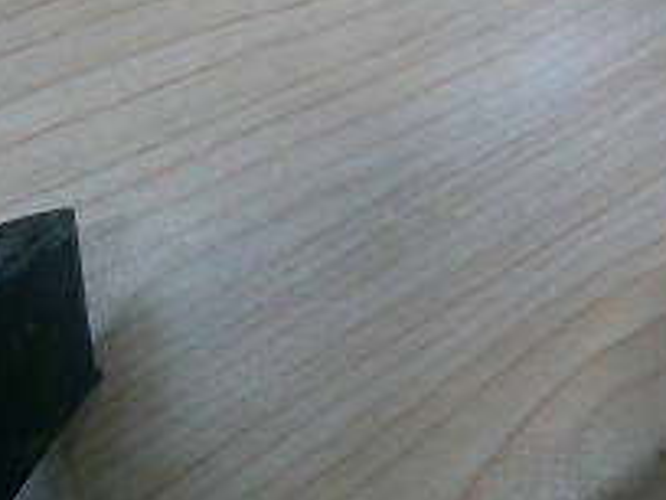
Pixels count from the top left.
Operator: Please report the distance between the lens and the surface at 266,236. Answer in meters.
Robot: 0.11 m
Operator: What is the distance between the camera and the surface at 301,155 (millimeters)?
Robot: 110 mm
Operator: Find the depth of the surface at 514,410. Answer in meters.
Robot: 0.09 m
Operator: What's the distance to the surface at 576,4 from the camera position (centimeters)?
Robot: 12 cm
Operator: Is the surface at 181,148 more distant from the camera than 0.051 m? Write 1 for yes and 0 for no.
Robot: 1
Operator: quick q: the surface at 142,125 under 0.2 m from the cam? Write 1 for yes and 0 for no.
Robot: 1
